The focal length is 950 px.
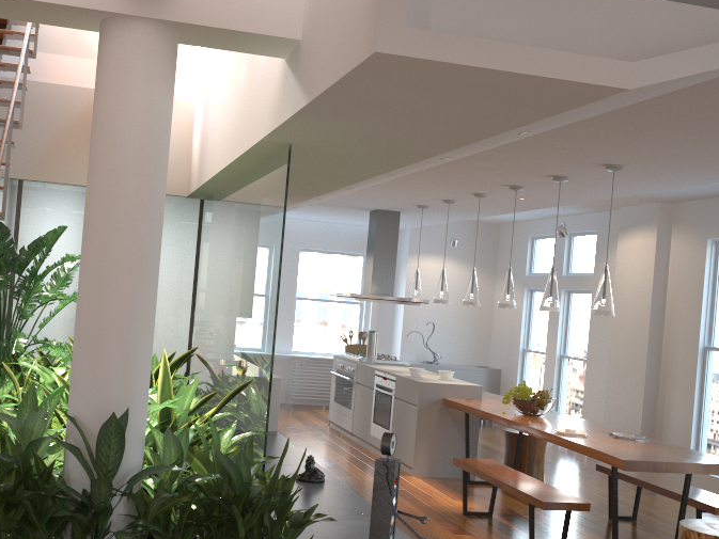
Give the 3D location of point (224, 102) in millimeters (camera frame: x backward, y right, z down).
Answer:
(-6195, -883, -1091)

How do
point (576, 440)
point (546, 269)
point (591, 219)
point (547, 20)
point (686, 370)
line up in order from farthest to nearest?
point (546, 269), point (591, 219), point (686, 370), point (576, 440), point (547, 20)

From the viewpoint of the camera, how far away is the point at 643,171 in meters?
6.48

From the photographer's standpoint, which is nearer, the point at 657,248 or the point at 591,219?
the point at 657,248

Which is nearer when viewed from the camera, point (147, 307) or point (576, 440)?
point (147, 307)

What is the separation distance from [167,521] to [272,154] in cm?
217

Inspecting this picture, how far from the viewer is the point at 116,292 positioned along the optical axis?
12.4ft

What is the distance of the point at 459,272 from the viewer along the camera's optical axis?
13.1 meters

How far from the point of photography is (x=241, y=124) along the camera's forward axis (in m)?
5.40

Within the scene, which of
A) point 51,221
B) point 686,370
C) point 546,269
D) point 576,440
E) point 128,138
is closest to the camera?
point 128,138

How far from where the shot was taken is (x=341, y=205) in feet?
34.2

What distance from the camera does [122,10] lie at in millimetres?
3792

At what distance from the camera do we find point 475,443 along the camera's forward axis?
847 cm

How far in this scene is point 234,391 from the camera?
4.94 metres

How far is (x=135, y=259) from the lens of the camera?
3.82 m

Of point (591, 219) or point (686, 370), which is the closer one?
point (686, 370)

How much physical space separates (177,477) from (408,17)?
2.28 meters

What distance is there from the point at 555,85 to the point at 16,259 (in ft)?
15.8

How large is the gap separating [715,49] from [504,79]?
2.40ft

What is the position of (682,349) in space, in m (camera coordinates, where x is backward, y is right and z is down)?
(-9.12, 3.05, 0.76)

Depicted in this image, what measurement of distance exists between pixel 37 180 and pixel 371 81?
5205 mm

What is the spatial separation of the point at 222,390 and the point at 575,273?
6.19 metres

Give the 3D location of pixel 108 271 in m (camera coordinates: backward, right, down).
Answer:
(-3.79, -1.02, 0.01)
